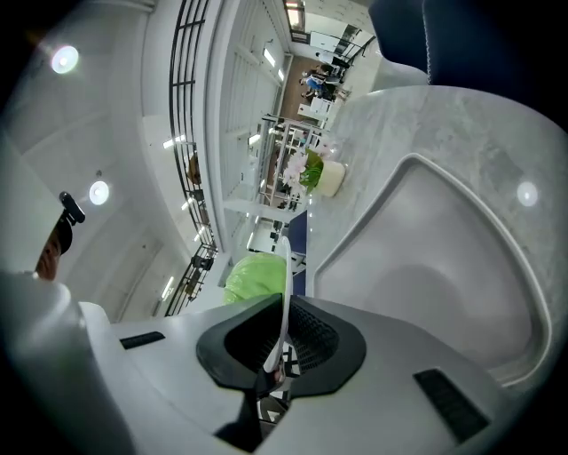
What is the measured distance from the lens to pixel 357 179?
1.034 ft

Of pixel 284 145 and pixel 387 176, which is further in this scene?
pixel 284 145

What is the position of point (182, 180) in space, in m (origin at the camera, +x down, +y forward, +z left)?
(-1.269, 2.896, 2.692)

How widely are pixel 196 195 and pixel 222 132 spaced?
1941mm

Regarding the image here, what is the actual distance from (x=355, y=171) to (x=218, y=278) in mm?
4623

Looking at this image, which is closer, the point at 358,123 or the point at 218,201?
the point at 358,123

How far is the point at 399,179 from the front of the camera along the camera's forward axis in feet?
0.509

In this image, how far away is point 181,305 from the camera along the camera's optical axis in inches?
130.57

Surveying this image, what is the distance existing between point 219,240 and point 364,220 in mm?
4536

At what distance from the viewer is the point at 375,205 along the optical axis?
19.9 centimetres

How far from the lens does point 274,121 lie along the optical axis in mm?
1865

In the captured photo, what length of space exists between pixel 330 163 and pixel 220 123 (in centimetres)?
268.4

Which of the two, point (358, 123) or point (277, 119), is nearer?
point (358, 123)

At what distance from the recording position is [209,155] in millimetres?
2289

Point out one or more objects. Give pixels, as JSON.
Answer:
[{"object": "cabbage", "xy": [256, 277]}]

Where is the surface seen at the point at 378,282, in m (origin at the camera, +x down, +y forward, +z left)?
(0.078, 0.167, -0.138)

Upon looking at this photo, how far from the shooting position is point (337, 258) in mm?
301

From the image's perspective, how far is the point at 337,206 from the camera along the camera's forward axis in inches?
16.07
